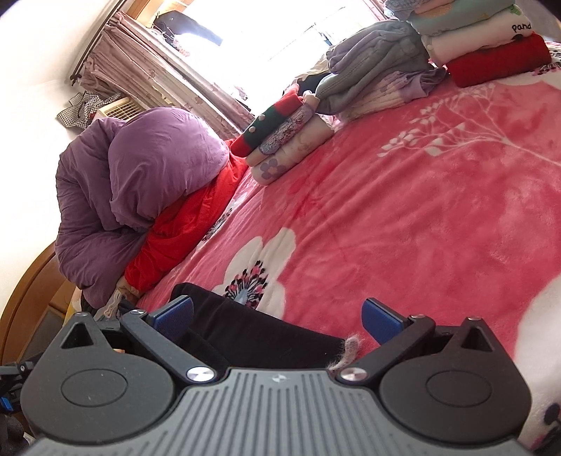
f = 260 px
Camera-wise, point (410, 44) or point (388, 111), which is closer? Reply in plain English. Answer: When point (410, 44) and point (388, 111) are compared by distance to the camera, the closer is point (410, 44).
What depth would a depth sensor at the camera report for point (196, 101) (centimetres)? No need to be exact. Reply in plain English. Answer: From the viewpoint of this photo, point (196, 101) is 189 centimetres away.
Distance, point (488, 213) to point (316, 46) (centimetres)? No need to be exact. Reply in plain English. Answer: Taking depth into account, point (488, 213) and point (316, 46) are 339 centimetres apart.
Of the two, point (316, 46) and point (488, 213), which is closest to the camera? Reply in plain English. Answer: Of point (316, 46) and point (488, 213), the camera is closer to point (488, 213).
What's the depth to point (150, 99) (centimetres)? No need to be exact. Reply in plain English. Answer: From the viewpoint of this photo, point (150, 99) is 191 centimetres away.
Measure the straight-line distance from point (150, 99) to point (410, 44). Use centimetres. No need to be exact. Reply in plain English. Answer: The real-world distance between point (150, 99) and point (410, 44) is approximately 233 centimetres.
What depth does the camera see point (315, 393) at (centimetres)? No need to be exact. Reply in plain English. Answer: In camera coordinates, point (315, 393) has a depth of 5 centimetres.
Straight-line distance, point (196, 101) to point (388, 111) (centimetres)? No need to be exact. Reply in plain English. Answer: A straight line from point (196, 101) to point (388, 111) would be 197 centimetres long.
